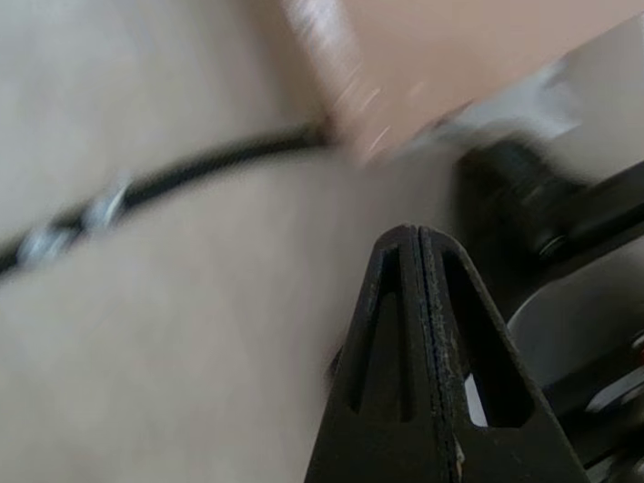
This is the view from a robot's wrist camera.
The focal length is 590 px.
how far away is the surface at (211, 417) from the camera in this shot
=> 65.0cm
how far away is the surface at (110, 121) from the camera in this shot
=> 50.8cm
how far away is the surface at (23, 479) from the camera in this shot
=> 60.1cm
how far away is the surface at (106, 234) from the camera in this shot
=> 54.4cm
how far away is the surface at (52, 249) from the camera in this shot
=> 53.0cm
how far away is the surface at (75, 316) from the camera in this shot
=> 56.1cm
